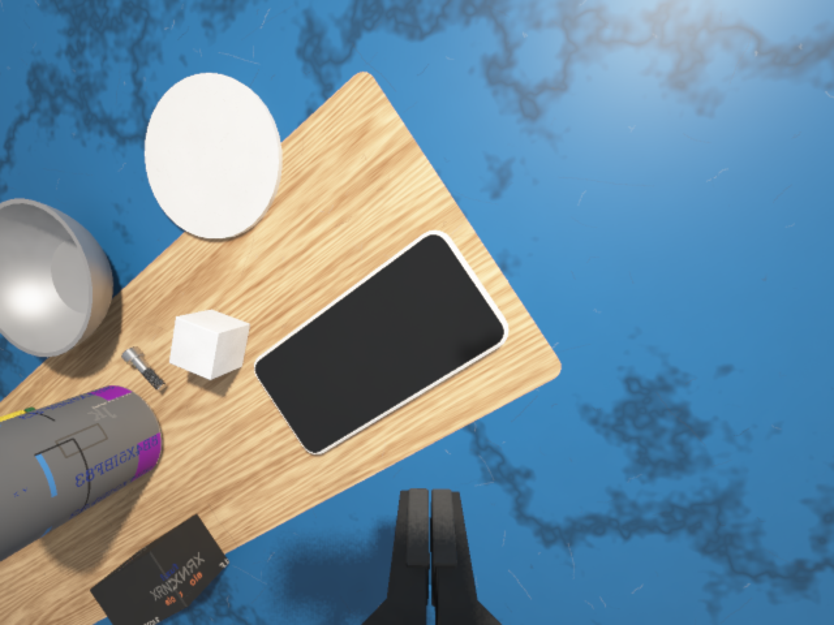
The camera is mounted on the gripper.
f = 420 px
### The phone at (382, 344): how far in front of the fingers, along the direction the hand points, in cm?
Roughly 12 centimeters.

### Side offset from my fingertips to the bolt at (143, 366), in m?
Left: 0.20 meters.

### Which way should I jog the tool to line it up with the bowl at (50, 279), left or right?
Left.

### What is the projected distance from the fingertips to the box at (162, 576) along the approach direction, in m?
Roughly 0.07 meters.

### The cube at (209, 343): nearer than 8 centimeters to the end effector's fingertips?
No.

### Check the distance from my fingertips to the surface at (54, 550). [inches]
Roughly 17 inches.

